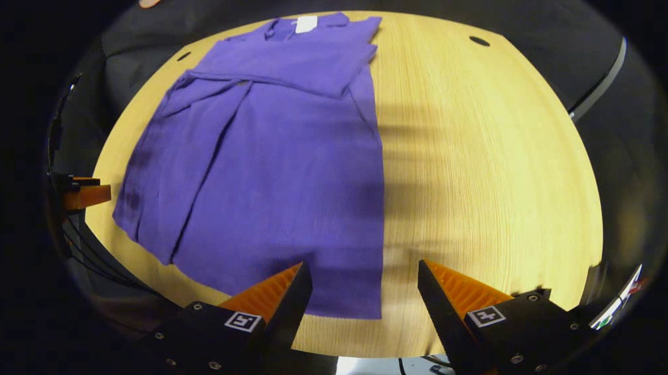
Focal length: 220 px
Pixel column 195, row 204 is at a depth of 190 mm.
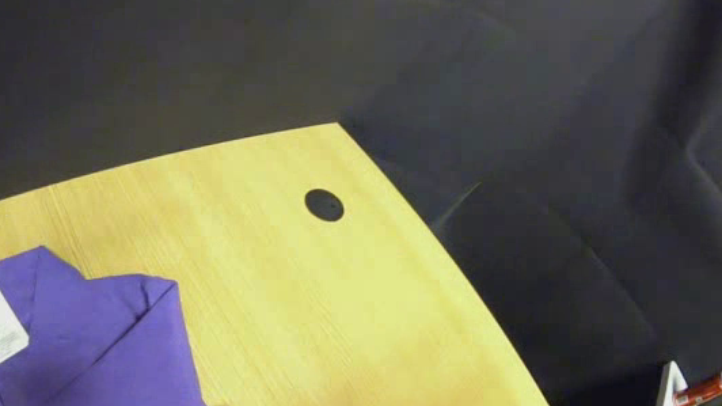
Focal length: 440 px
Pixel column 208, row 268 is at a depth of 435 mm.
